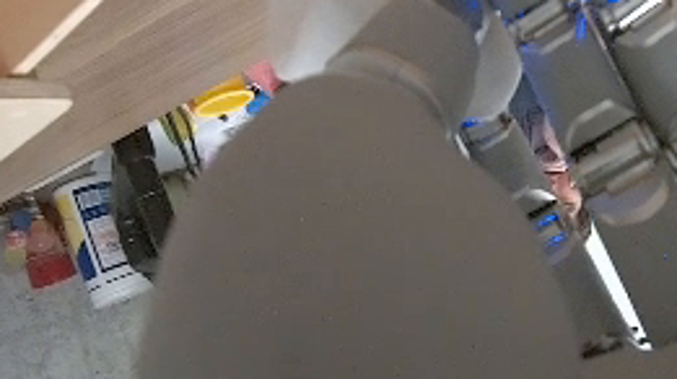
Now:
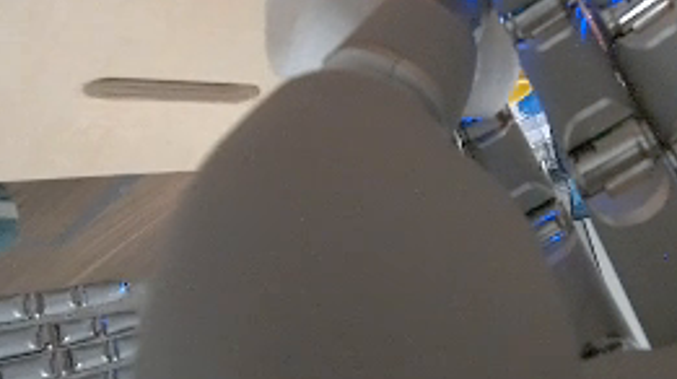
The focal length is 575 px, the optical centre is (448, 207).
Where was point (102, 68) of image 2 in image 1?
out of view
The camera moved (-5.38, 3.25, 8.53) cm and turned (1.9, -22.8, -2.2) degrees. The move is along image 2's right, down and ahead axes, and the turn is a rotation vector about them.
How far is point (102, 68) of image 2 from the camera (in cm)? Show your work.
Same point in image 1: out of view, so can't triangulate
Estimated depth ≈ 17.6 cm
